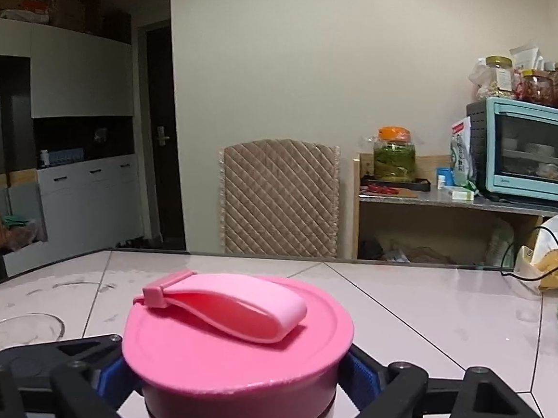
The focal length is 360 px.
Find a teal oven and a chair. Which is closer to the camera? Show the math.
Teal oven: at (534, 153), depth ≈ 76.8 cm
Chair: at (280, 198), depth ≈ 119.9 cm
Comparison: 76.8 < 119.9
Answer: teal oven
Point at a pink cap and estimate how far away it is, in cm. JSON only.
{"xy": [237, 346], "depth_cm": 11.4}
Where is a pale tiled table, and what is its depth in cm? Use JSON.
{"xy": [430, 314], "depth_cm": 39.1}
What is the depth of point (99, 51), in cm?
237.0
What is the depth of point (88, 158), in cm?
274.8
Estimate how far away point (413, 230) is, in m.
1.146
